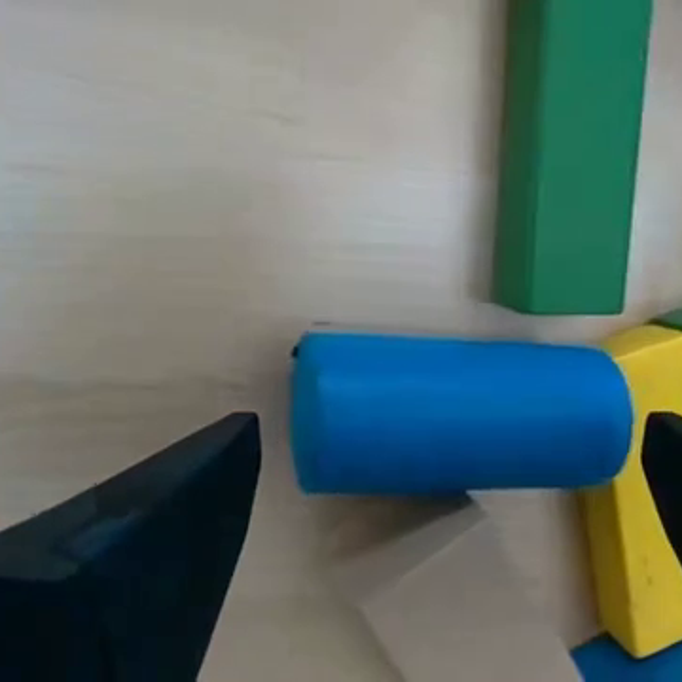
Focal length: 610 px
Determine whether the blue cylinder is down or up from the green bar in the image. down
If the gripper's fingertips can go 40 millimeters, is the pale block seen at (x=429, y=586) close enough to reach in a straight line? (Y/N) Y
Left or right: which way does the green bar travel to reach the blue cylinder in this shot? left
